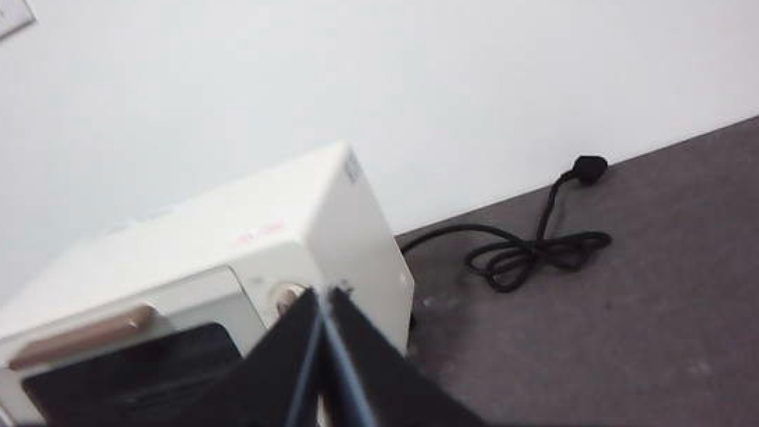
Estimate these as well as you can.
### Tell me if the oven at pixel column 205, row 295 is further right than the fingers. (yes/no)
No.

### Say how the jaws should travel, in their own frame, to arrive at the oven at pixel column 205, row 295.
Left 9.2 cm, down 18.3 cm, forward 30.2 cm.

